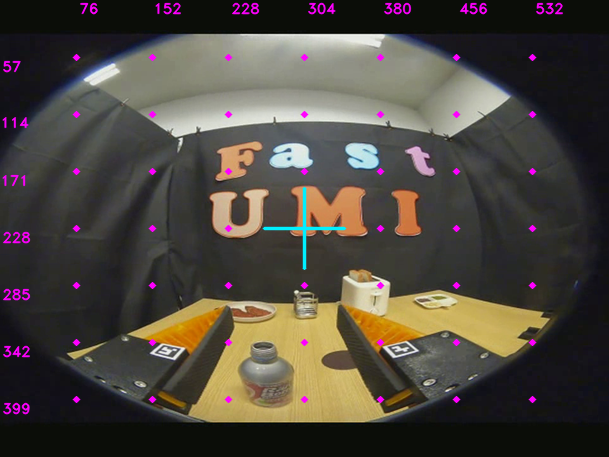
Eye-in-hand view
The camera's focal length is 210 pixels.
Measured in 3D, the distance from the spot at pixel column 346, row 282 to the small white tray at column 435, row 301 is 0.414 metres.
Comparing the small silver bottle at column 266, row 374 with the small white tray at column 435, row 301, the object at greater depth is the small white tray.
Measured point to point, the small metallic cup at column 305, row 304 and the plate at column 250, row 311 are 0.229 metres apart.
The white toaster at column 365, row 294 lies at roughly 0.601 metres from the camera.
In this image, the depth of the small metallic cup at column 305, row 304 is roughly 0.690 metres.
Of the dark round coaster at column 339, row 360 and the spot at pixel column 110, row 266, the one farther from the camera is the spot at pixel column 110, row 266.
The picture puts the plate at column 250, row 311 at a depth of 0.735 metres.
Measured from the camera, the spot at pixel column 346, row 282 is 0.745 metres away.
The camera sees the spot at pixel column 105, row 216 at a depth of 0.617 metres.
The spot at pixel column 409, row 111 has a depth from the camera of 1.597 metres.
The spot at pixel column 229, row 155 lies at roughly 1.106 metres from the camera.
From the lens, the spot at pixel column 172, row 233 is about 1.020 metres away.
